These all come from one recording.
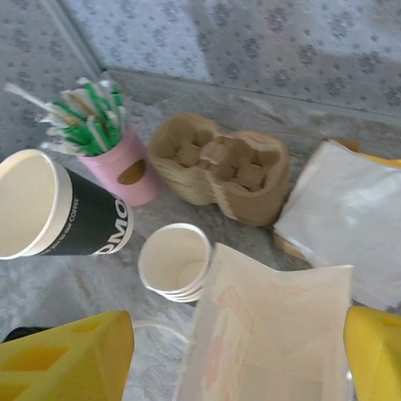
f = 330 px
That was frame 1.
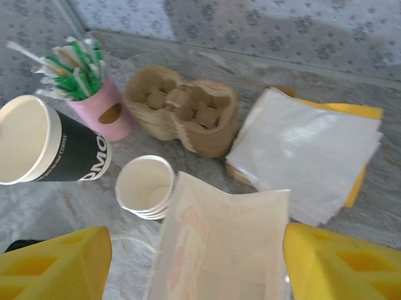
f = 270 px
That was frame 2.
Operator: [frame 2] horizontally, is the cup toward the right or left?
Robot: left
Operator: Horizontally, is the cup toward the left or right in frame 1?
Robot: left
